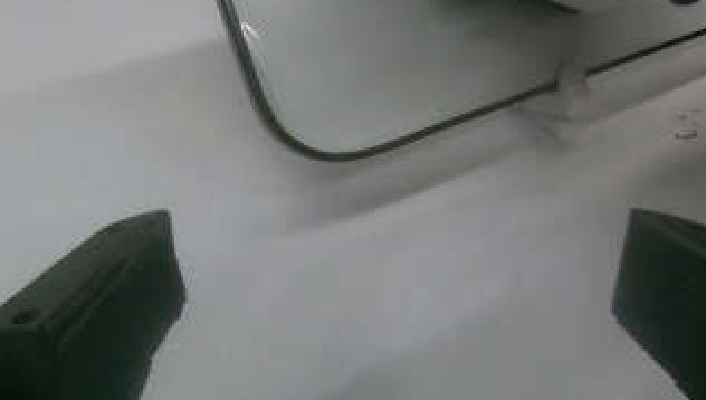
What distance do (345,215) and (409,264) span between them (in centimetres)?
3.4

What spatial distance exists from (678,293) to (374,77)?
124 millimetres

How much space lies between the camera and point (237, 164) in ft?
0.705

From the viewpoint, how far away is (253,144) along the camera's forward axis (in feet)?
0.734

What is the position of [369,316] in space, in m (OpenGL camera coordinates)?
(0.006, -0.040, -0.166)

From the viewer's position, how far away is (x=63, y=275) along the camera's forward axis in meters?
0.068

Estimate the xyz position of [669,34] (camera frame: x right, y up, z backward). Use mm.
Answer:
(151, 79, -231)

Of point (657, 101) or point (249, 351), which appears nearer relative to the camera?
point (249, 351)

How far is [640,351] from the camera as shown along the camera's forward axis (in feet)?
0.519

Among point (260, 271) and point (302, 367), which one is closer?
point (302, 367)

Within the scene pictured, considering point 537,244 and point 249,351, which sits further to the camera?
point 537,244

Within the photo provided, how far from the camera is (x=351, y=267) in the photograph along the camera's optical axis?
0.180 metres

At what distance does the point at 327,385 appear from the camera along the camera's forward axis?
15.0cm

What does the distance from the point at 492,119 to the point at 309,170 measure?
9.4cm

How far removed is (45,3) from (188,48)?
4.67 inches

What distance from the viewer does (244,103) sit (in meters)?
0.244

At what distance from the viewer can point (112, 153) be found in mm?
219

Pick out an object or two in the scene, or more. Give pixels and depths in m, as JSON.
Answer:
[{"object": "white foot clip", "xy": [559, 103], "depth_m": 0.213}]
